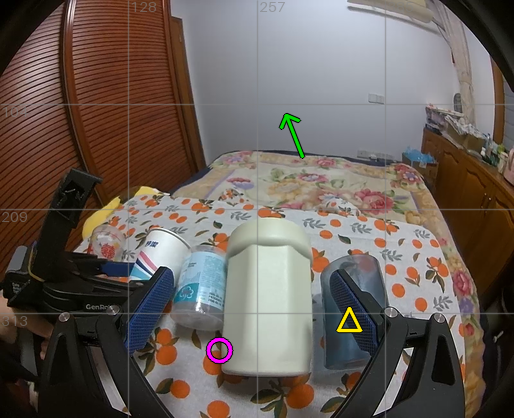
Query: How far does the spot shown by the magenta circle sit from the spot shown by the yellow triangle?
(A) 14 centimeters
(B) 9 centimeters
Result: A
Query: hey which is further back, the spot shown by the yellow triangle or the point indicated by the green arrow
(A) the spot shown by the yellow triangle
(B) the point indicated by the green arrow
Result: B
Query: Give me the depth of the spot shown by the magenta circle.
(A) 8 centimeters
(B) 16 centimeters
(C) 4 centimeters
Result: B
